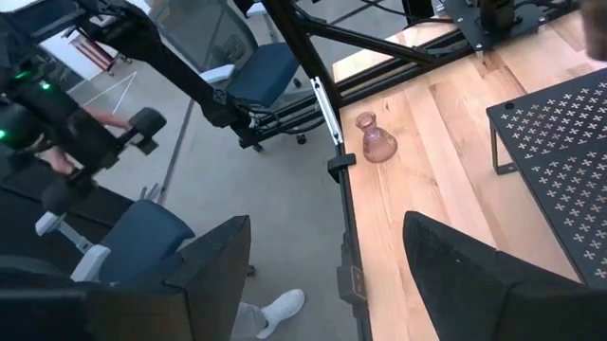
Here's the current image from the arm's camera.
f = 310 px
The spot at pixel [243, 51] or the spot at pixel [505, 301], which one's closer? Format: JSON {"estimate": "spot at pixel [505, 301]"}
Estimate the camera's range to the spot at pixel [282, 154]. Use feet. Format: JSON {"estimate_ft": 6.6}
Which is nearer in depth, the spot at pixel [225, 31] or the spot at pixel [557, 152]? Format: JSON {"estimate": "spot at pixel [557, 152]"}
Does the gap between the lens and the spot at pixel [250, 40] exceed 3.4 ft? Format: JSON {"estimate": true}
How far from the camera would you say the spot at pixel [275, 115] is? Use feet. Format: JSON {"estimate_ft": 2.7}
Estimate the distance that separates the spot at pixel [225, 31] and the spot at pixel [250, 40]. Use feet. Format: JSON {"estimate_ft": 0.6}
